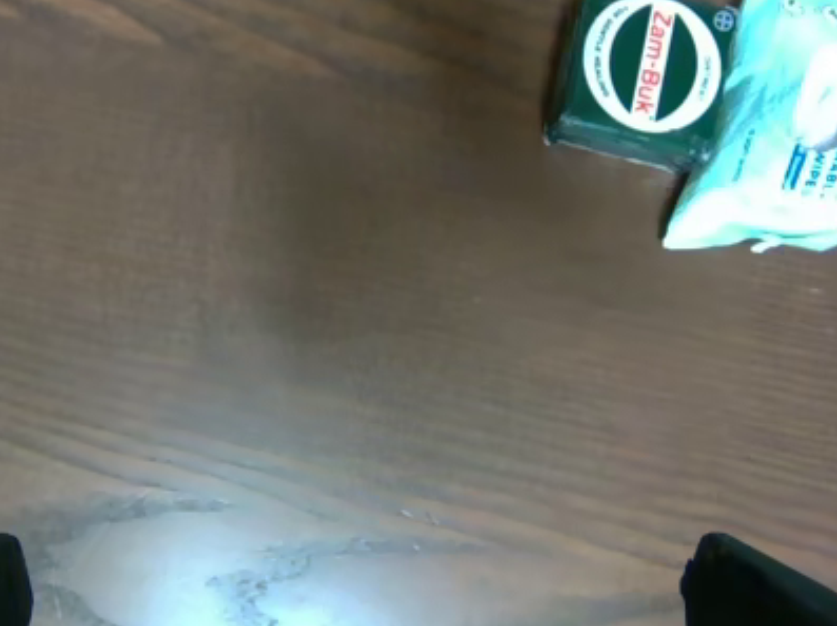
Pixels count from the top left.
Which way, right or left, should the dark green box at (633, 106) be pushed, as seen from the camera, to bring it to the middle of the picture?
A) right
B) left
-> B
From the camera's view, which side of the small teal packet at (835, 32), left or right, is nearer to the gripper?
A) left
B) right
-> A
Taking max over x of the image's centre point and the dark green box at (633, 106), which would be picked, the centre or the object?
A) the centre
B) the object
-> B
